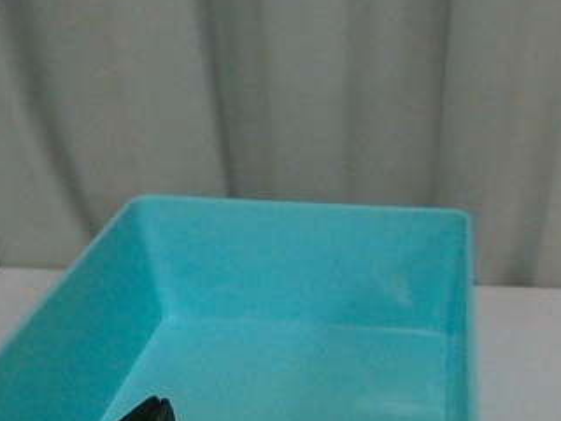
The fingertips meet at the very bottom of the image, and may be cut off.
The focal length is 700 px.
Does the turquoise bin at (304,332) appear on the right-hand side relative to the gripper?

No

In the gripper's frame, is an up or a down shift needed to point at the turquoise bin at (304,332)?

Down

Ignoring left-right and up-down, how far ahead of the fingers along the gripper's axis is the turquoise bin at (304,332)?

13.8 in

